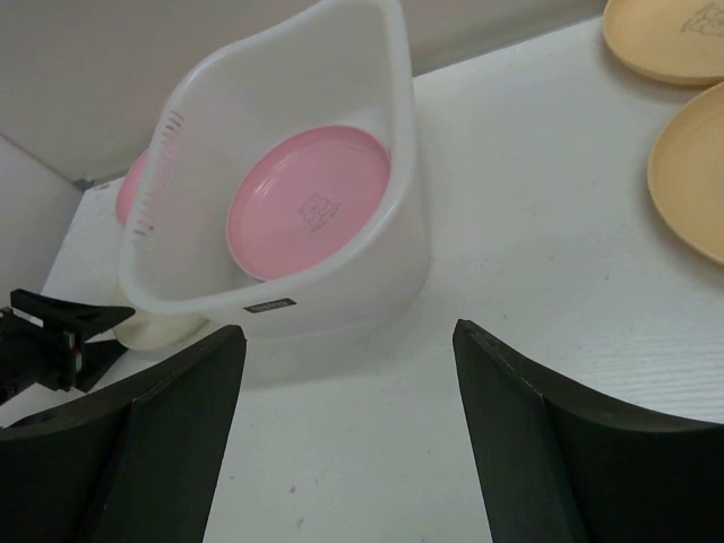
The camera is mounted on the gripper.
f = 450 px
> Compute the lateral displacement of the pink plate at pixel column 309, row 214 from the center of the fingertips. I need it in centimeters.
5.4 cm to the left
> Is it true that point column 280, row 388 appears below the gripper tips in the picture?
yes
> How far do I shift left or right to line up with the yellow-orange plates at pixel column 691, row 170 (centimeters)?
28.1 cm to the right
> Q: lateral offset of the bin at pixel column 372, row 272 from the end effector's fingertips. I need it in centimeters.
1.2 cm to the right
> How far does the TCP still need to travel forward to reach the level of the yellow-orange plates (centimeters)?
about 22.2 cm
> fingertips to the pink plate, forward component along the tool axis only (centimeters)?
about 28.8 cm
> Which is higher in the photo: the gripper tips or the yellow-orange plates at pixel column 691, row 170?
the yellow-orange plates at pixel column 691, row 170
